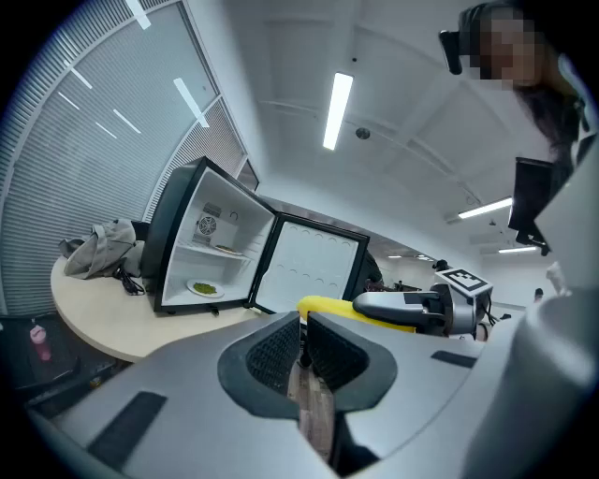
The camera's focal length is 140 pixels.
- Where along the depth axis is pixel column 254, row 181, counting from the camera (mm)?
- 2954 mm or so.
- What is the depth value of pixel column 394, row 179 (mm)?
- Looks like 2900 mm.
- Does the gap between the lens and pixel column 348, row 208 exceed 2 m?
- Yes.
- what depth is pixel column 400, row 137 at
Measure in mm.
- The camera is 1952 mm from pixel column 400, row 137.
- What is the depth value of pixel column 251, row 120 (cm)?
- Looks like 178.5 cm.
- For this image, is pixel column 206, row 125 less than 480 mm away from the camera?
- No.
